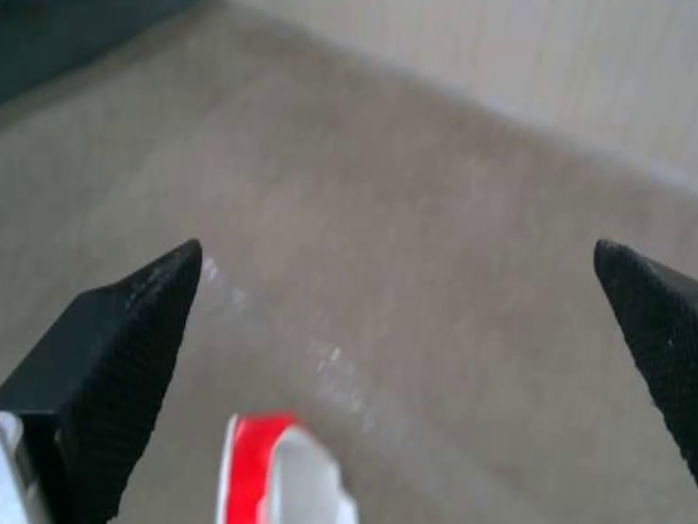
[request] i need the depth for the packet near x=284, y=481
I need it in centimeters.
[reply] 32.9 centimeters.
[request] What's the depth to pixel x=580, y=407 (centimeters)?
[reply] 41.6 centimeters.
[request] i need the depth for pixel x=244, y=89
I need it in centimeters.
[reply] 71.1 centimeters.
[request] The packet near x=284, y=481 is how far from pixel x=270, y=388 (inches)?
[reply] 3.9 inches.
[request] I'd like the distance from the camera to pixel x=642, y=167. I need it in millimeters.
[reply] 618 millimeters.
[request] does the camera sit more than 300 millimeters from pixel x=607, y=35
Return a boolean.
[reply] True
